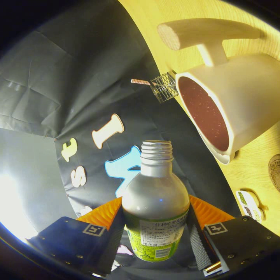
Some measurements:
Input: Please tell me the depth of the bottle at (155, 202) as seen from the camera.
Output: 8.6 cm
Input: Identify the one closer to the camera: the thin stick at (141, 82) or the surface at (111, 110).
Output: The thin stick at (141, 82)
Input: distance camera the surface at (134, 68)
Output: 75.7 cm
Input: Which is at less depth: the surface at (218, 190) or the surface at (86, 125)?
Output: The surface at (218, 190)
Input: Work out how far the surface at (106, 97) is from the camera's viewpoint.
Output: 91.4 cm
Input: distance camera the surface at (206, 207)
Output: 9.2 cm
